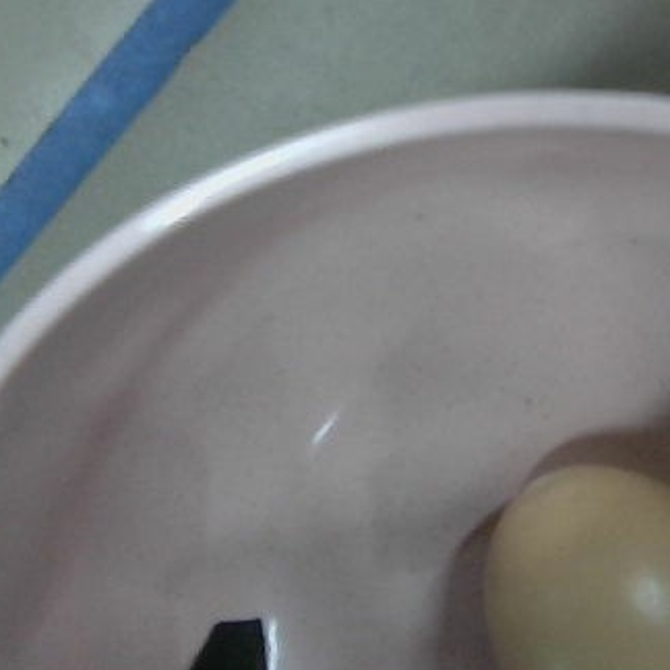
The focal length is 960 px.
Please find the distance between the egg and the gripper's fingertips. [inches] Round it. 1 inch.
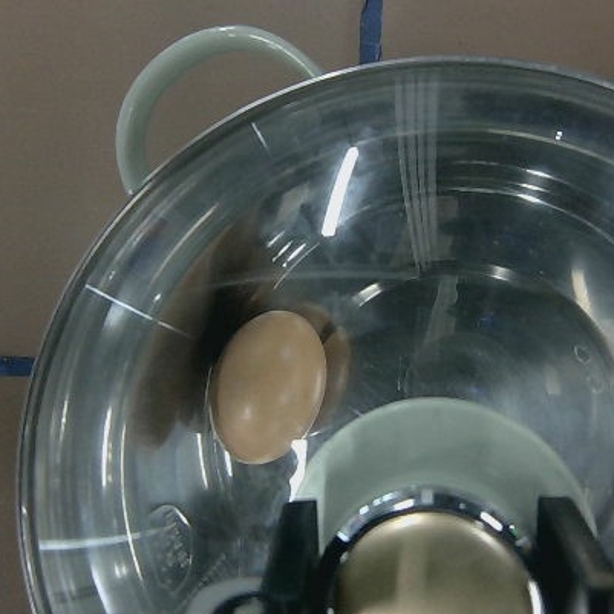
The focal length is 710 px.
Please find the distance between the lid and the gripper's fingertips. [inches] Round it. 5 inches.
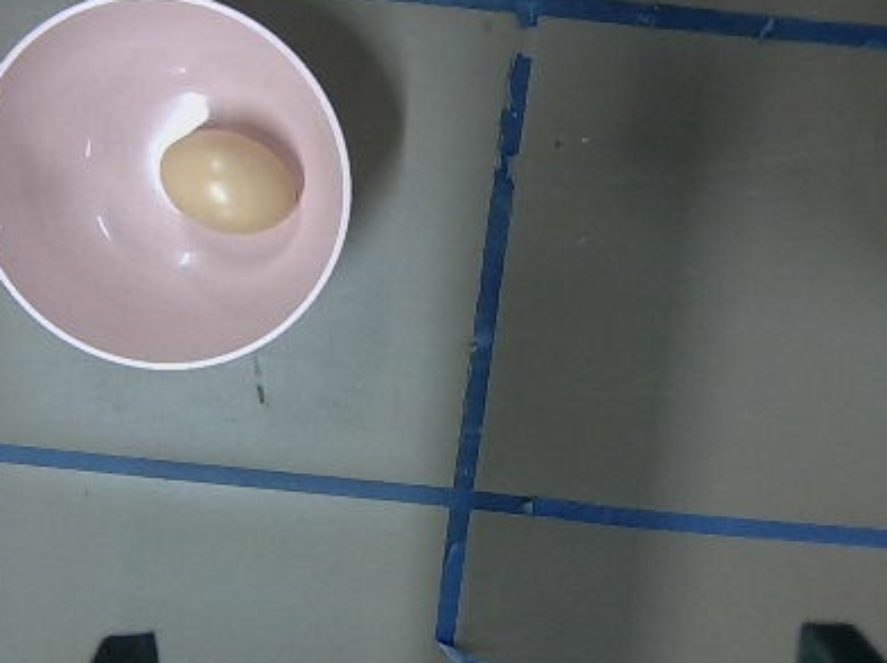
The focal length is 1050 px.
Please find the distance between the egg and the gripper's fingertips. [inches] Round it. 12 inches.
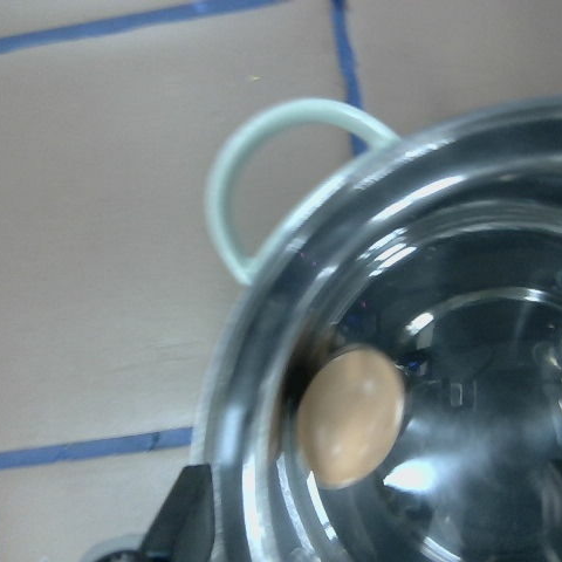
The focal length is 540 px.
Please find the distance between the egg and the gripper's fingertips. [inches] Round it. 3 inches.
